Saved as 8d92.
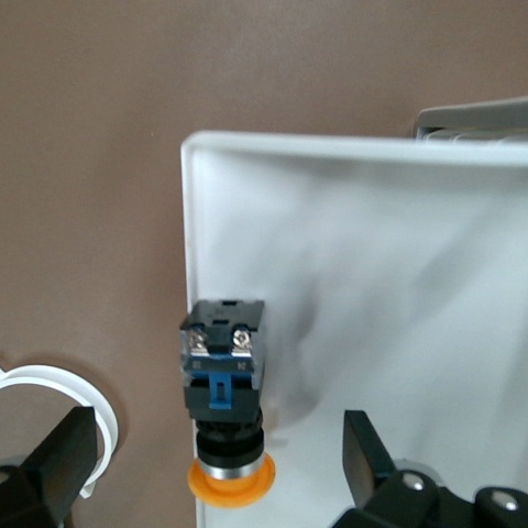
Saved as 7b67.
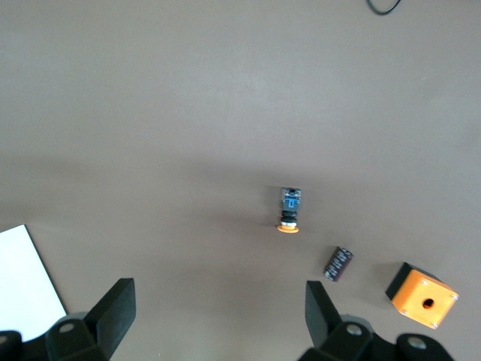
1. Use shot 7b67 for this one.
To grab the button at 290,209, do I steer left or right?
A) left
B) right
B
